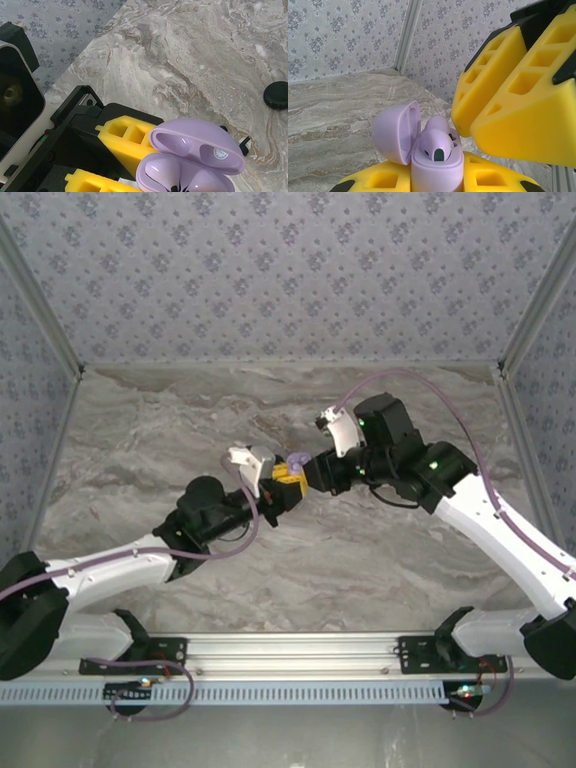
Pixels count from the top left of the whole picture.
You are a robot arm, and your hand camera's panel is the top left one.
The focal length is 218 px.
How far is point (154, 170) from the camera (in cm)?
9.9
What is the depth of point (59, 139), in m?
0.123
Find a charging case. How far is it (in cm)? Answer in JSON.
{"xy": [230, 189], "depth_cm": 10.2}
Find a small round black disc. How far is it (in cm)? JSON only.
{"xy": [280, 94], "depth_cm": 34.2}
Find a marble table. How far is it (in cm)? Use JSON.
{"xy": [230, 54], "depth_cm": 42.6}
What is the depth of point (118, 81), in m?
0.519
